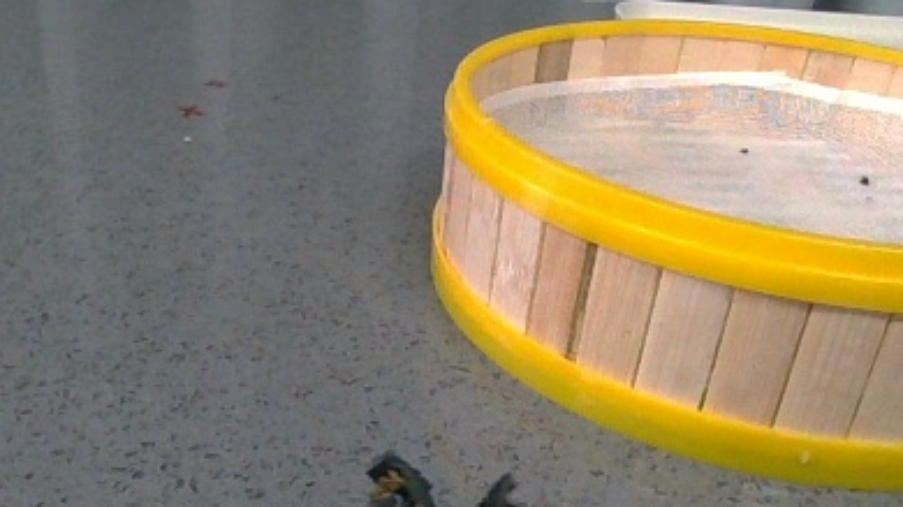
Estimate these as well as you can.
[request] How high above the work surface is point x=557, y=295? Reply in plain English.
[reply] Point x=557, y=295 is 32 mm above the work surface.
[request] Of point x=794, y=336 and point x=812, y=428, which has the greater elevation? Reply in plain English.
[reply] The one that's higher is point x=794, y=336.
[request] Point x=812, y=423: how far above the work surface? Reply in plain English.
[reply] Point x=812, y=423 is 18 mm above the work surface.
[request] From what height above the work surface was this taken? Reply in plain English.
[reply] The camera is 152 mm above the work surface.
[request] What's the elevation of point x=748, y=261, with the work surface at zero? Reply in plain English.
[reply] Point x=748, y=261 is 59 mm above the work surface.
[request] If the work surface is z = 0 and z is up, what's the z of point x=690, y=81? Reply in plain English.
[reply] Point x=690, y=81 is 41 mm above the work surface.
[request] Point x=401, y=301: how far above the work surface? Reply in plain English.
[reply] Measured up from the work surface, point x=401, y=301 is at 0 mm.
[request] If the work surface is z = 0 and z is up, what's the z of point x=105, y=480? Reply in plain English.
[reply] Point x=105, y=480 is 0 mm above the work surface.
